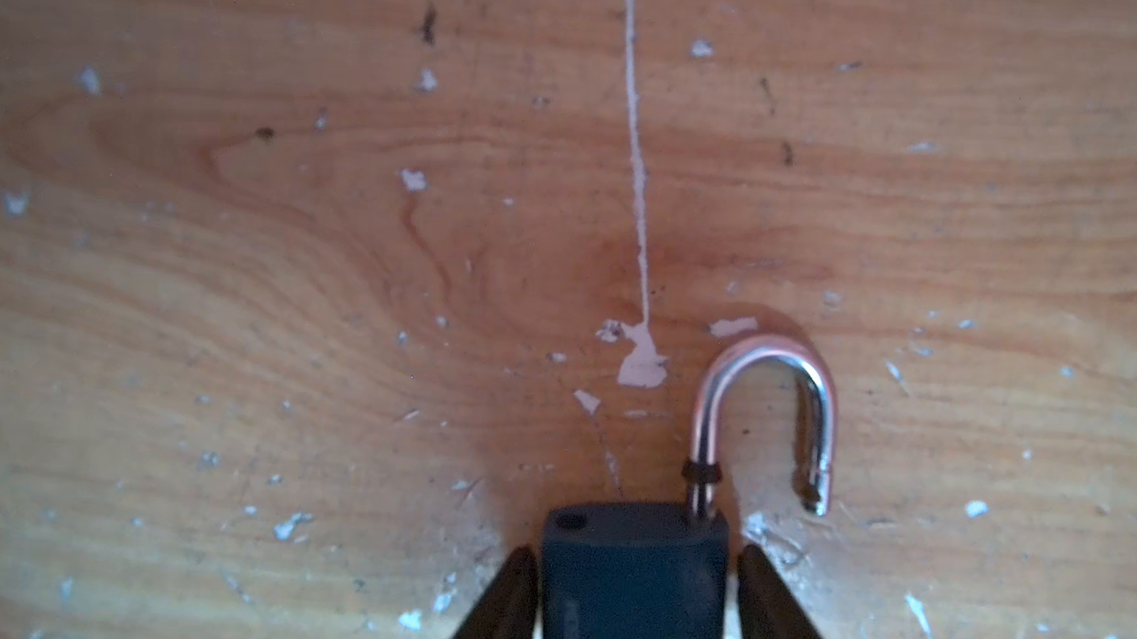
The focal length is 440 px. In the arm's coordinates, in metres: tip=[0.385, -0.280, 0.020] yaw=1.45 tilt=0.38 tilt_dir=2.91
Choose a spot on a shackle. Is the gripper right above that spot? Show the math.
Shackle: pixel (755, 349)
Where the gripper would land: (628, 572)
Gap right in the image ≈ 0.027 m
Gap up in the image ≈ 0.045 m
Image right, in the arm's axes = (cos(yaw), sin(yaw)) = (cos(1.45), sin(1.45)) = (0.121, 0.993)
Image up, in the arm's axes = (-sin(yaw), cos(yaw)) = (-0.993, 0.121)
Move = gap right · image right + gap up · image up = 0.027 · (0.121, 0.993) + 0.045 · (-0.993, 0.121) = (-0.041, 0.032) m
Goal = tip + move = (0.385, -0.280) + (-0.041, 0.032) = (0.344, -0.248) m
Length of the move = √((-0.041)² + 0.032²) = 0.052 m
Lined up (within 0.02 m)? 0.052 ≥ 0.02, so no
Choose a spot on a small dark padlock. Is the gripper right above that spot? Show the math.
Small dark padlock: pixel (637, 557)
Where the gripper would land: (628, 572)
Gap right in the image ≈ 0.001 m
Gap up in the image ≈ 0.009 m
Image right, in the arm's axes = (cos(yaw), sin(yaw)) = (cos(1.45), sin(1.45)) = (0.121, 0.993)
Image up, in the arm's axes = (-sin(yaw), cos(yaw)) = (-0.993, 0.121)
Move = gap right · image right + gap up · image up = 0.001 · (0.121, 0.993) + 0.009 · (-0.993, 0.121) = (-0.009, 0.002) m
Goal = tip + move = (0.385, -0.280) + (-0.009, 0.002) = (0.376, -0.278) m
Length of the move = √((-0.009)² + 0.002²) = 0.009 m
Lined up (within 0.02 m)? 0.009 < 0.02, so yes
